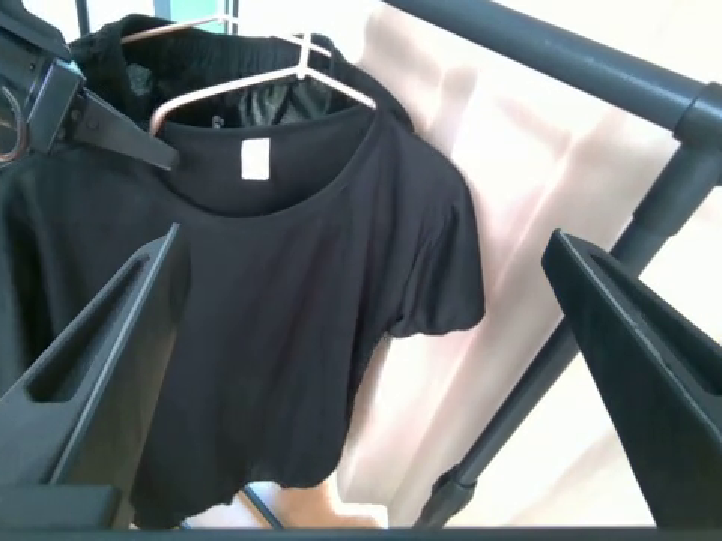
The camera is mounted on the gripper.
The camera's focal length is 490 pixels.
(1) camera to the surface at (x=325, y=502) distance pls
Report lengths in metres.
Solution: Depth: 1.213 metres.
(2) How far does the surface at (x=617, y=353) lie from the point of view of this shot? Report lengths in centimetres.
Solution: The camera is 11.7 centimetres from the surface at (x=617, y=353).
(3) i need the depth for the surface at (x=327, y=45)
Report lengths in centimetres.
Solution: Depth: 46.0 centimetres.
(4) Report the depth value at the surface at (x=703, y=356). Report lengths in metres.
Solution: Looks like 0.103 metres.
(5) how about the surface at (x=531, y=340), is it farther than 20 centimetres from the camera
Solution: Yes
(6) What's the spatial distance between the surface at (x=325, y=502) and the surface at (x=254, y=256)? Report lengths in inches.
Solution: Just about 36.9 inches.
